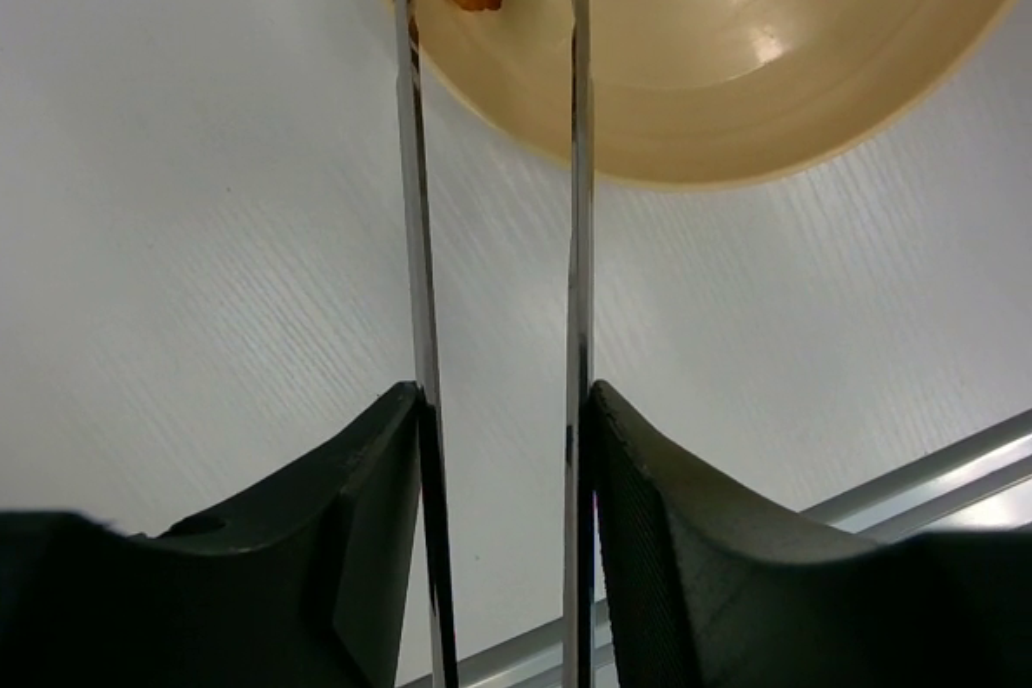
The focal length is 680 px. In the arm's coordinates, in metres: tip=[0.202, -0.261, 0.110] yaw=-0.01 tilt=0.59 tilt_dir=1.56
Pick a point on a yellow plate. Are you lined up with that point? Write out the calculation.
Yellow plate: at (768, 23)
Spot straight below the gripper: (505, 287)
Offset right in the picture ≈ 0.083 m
Offset up in the picture ≈ 0.087 m
Picture right, in the arm's axes = (cos(yaw), sin(yaw)) = (cos(-0.01), sin(-0.01)) = (1.000, -0.010)
Picture up, in the arm's axes = (-sin(yaw), cos(yaw)) = (0.010, 1.000)
Move = offset right × picture right + offset up × picture up = 0.083 × (1.000, -0.010) + 0.087 × (0.010, 1.000) = (0.084, 0.086) m
Goal = tip + move = (0.202, -0.261) + (0.084, 0.086) = (0.286, -0.175) m
Distance to move = √(0.084² + 0.086²) = 0.120 m
Lined up (within 0.02 m)? 0.120 ≥ 0.02, so no
